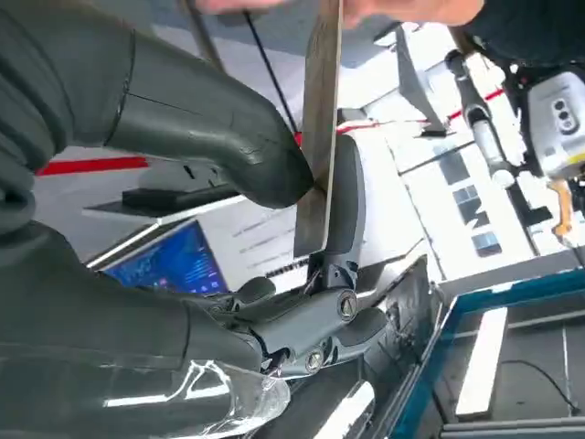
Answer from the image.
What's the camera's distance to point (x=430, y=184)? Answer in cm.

534 centimetres

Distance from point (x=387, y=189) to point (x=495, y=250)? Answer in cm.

160 centimetres

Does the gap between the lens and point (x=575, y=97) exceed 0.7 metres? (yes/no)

Yes

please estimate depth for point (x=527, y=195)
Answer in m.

4.74 metres

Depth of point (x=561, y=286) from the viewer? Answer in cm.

327 centimetres

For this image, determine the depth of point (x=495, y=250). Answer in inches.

197 inches

